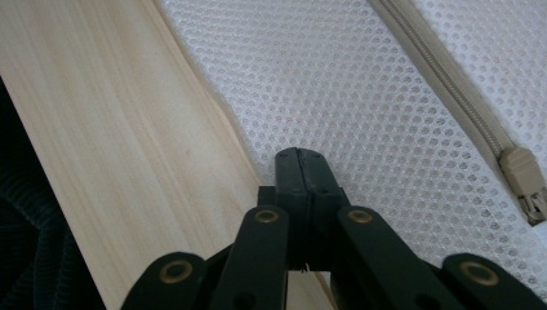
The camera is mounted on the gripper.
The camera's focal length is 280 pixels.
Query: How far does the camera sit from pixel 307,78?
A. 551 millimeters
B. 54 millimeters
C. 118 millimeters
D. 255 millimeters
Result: C.
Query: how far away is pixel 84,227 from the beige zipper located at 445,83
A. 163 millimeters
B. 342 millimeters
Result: A.
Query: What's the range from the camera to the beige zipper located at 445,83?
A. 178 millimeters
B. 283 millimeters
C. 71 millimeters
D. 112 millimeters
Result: D.
